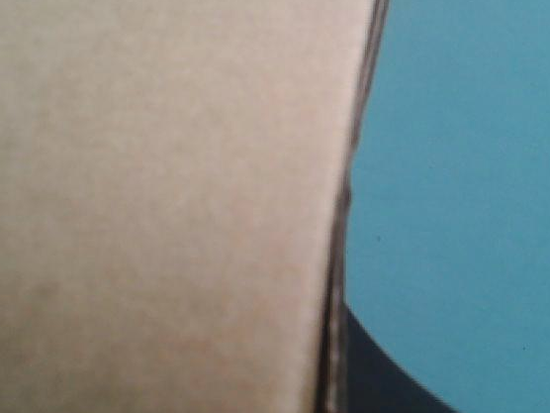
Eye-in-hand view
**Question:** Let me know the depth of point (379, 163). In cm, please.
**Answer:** Roughly 27.4 centimetres

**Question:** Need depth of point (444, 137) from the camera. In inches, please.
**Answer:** Roughly 11.1 inches

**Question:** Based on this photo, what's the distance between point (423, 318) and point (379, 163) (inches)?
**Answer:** Roughly 3.4 inches

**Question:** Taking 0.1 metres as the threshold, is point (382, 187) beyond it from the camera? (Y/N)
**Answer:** Y

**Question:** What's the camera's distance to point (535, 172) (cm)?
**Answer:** Roughly 28.1 centimetres

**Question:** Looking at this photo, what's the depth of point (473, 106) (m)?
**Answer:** Roughly 0.291 metres

